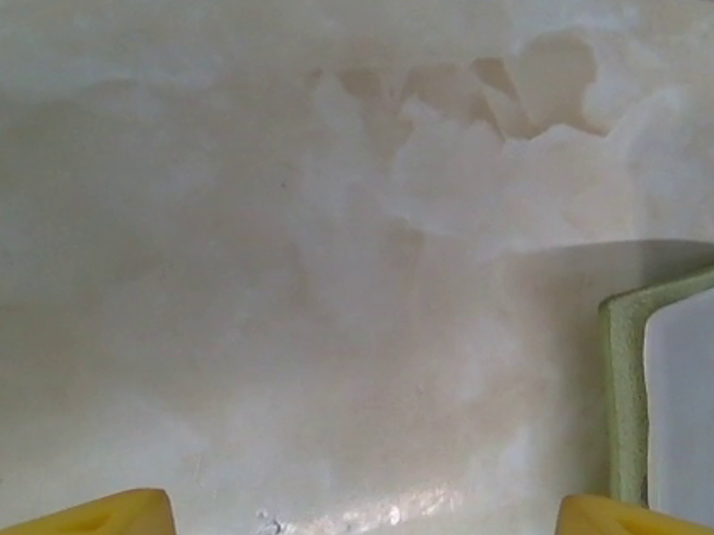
Seen from the camera, which is farther off, the spot at pixel column 136, row 333 or the spot at pixel column 524, row 420? The spot at pixel column 524, row 420, I'd say.
Determine whether the spot at pixel column 371, row 484 is positioned farther from the camera than the spot at pixel column 36, row 101. Yes.
If I'm looking through this camera, how far away is the spot at pixel column 543, row 332? Somewhere near 7.0 inches.
How far from the camera would you say the spot at pixel column 548, row 279 is? Depth: 7.0 inches.
